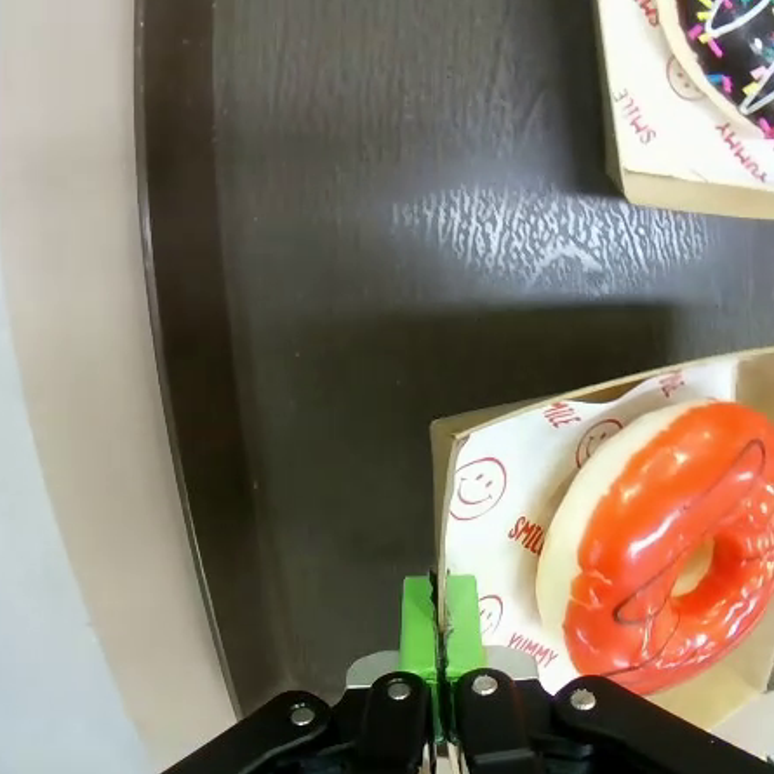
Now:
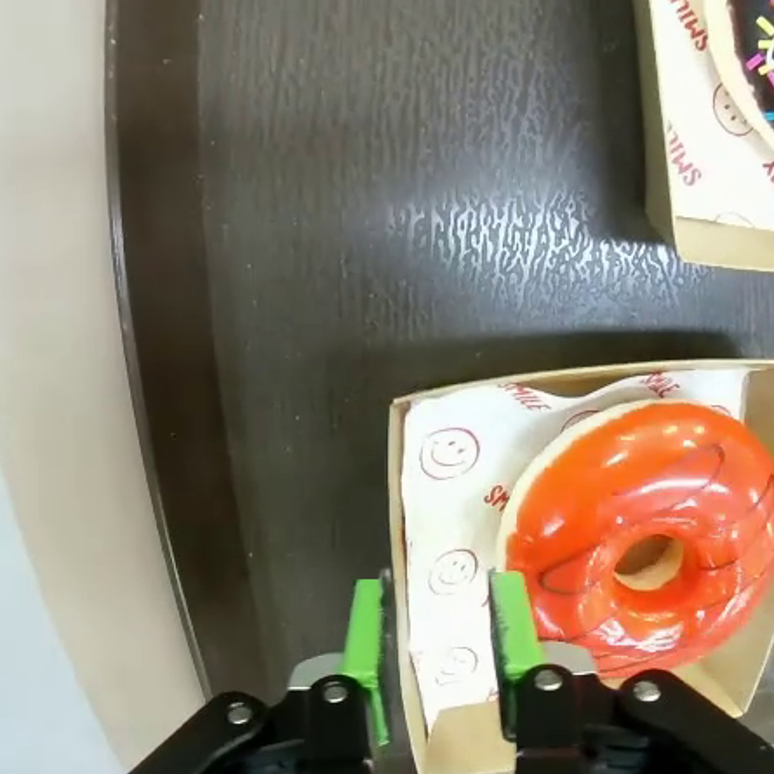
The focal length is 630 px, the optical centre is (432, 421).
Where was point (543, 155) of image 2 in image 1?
[512, 119]
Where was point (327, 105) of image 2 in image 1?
[324, 79]
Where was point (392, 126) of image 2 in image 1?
[379, 96]
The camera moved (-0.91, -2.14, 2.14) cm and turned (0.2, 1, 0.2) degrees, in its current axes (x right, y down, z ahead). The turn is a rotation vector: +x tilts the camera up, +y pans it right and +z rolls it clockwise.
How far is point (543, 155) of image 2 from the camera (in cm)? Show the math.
Same point in image 1: (512, 119)
Lens distortion: too large to triangulate
Estimated depth ≈ 16.7 cm
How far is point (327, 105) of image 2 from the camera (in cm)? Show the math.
Same point in image 1: (324, 79)
Lens distortion: too large to triangulate
Estimated depth ≈ 15.7 cm
